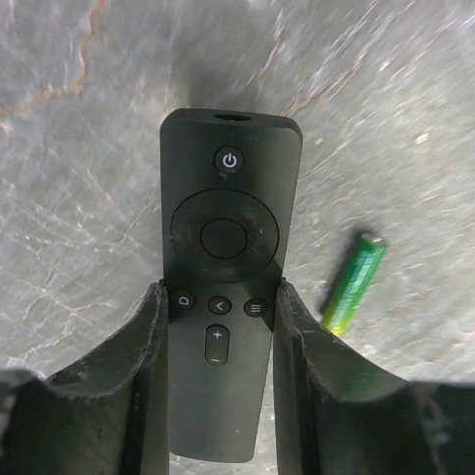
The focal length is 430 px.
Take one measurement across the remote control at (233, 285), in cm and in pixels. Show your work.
Real size ~ 3.7 cm
Opposite edges: (165, 285), (278, 285)
Size in the image = 278 - 165 = 113 px
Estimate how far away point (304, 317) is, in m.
0.114
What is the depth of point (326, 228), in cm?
15.8
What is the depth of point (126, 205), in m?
0.156
